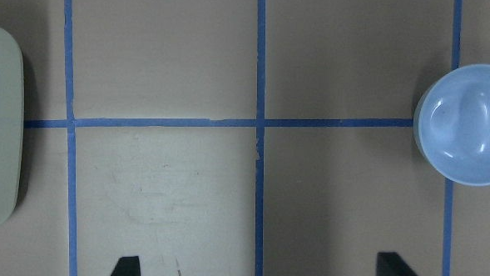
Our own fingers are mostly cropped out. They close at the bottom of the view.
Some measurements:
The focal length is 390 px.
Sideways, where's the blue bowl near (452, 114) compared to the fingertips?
Right: 26.3 cm.

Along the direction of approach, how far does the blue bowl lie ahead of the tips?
32.1 cm.

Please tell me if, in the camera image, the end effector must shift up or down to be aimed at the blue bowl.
Up.

